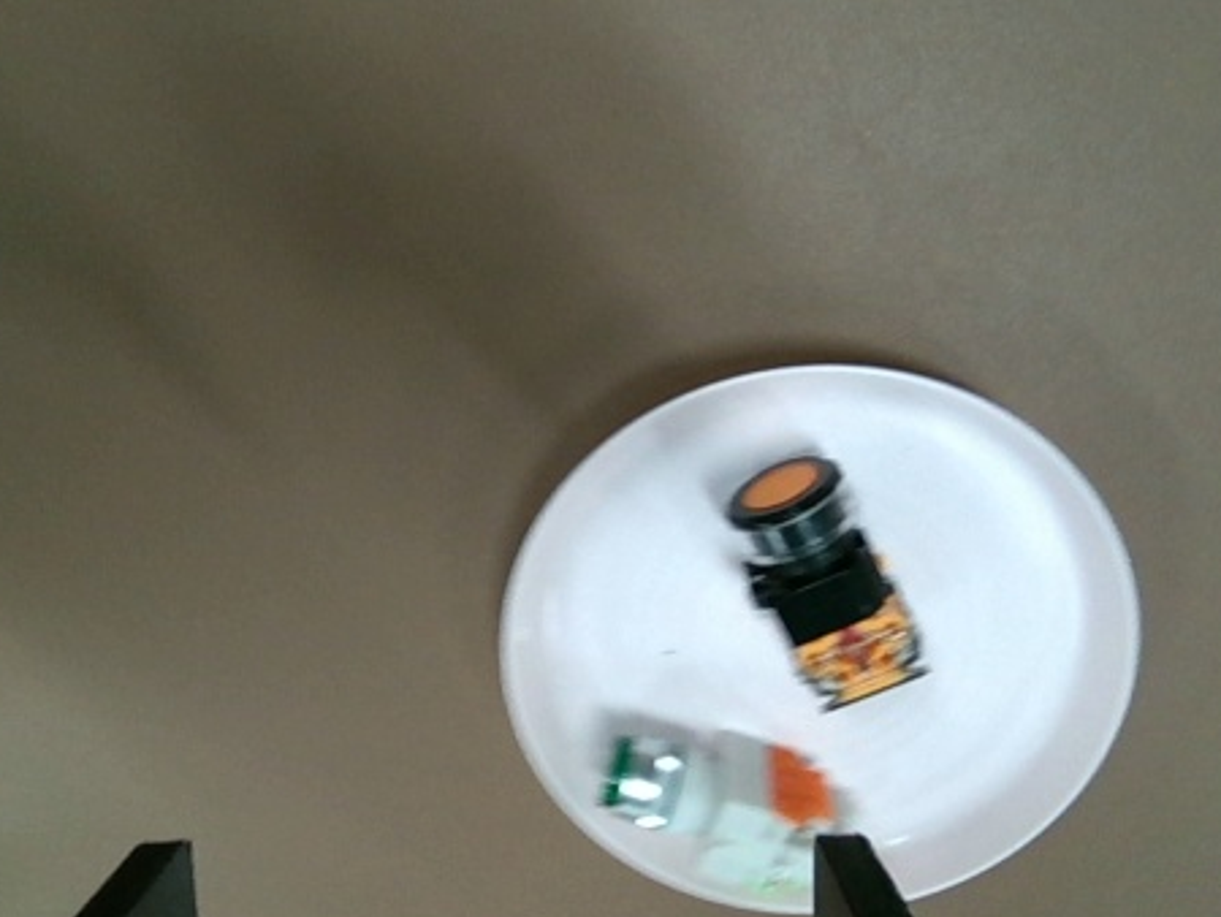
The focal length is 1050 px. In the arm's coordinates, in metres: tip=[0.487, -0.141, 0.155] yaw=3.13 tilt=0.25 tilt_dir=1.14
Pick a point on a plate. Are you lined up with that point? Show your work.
Plate: pixel (1002, 633)
Where the gripper would land: (585, 498)
Offset right in the image ≈ 0.125 m
Offset up in the image ≈ -0.042 m
Image right, in the arm's axes = (cos(yaw), sin(yaw)) = (cos(3.13), sin(3.13)) = (-1.000, 0.012)
Image up, in the arm's axes = (-sin(yaw), cos(yaw)) = (-0.012, -1.000)
Move = offset right × image right + offset up × image up = 0.125 × (-1.000, 0.012) + (-0.042) × (-0.012, -1.000) = (-0.124, 0.044) m
Goal = tip + move = (0.487, -0.141) + (-0.124, 0.044) = (0.363, -0.097) m
Distance to move = √((-0.124)² + 0.044²) = 0.132 m
Lined up (within 0.02 m)? 0.132 ≥ 0.02, so no
